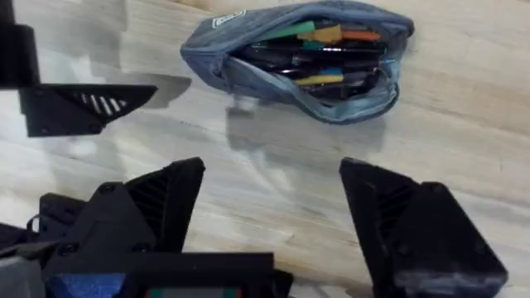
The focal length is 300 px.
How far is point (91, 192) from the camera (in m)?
0.430
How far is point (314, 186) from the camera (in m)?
0.403
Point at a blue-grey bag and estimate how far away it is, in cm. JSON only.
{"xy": [249, 69], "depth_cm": 28.5}
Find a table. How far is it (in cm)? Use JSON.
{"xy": [464, 124], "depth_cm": 36.6}
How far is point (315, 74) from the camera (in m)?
0.328
